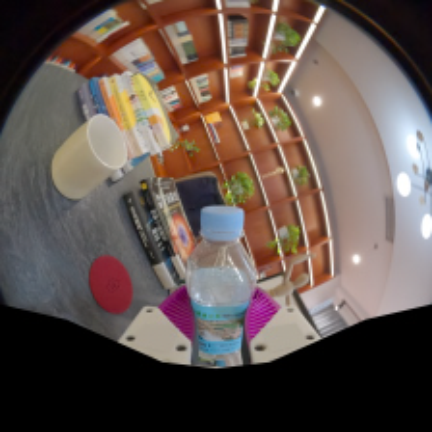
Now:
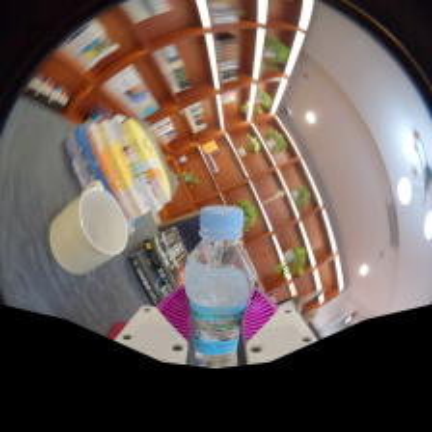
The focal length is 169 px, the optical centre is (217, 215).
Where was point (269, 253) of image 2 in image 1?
[263, 227]
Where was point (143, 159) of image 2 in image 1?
[148, 106]
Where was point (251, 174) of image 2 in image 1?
[253, 148]
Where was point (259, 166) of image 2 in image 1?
[261, 141]
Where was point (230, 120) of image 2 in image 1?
[236, 94]
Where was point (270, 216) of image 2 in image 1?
[268, 191]
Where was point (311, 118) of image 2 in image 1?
[317, 102]
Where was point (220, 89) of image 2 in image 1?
[228, 63]
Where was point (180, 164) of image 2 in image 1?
[181, 133]
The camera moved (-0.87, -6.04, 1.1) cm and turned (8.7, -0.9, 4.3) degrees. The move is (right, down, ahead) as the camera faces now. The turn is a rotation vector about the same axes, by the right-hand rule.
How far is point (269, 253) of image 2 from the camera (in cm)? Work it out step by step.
Same point in image 1: (263, 227)
Lens distortion: small
Without the rotation = (263, 227) rotated by (-8.7, 0.9, -4.3) degrees = (269, 250)
Parallax in y = 250 - 253 = -3 px, too small to triangulate
Depth ≈ 233.3 cm
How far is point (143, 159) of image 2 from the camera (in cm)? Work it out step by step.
Same point in image 1: (148, 106)
Lens distortion: too large to triangulate
Depth ≈ 29.8 cm
